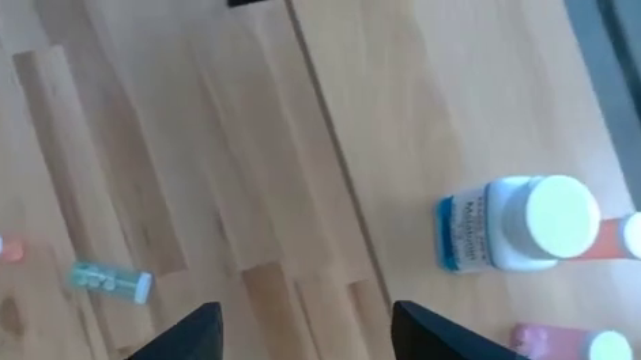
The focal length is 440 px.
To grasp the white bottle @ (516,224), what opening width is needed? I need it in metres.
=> 0.047 metres
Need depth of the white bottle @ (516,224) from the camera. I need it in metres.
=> 0.208 metres
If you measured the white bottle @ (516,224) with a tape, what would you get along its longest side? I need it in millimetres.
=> 86 millimetres
